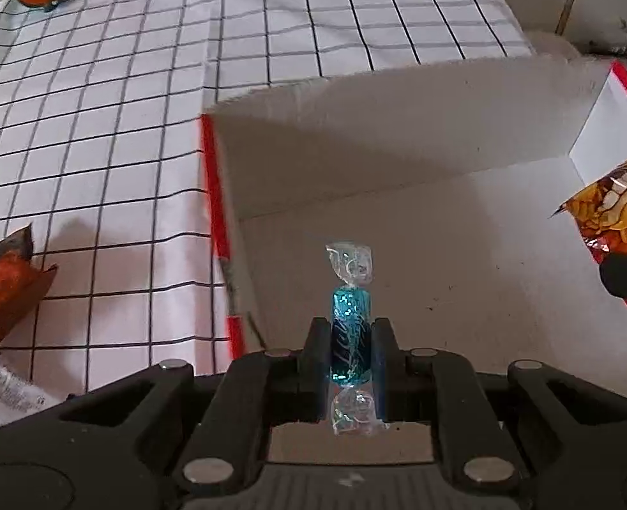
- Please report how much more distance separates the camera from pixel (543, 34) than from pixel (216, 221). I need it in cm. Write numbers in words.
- Fifty-four centimetres.
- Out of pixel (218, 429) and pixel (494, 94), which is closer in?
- Pixel (218, 429).
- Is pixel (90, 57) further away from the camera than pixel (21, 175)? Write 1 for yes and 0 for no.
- 1
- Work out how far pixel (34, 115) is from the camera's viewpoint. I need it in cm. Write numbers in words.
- Forty centimetres.
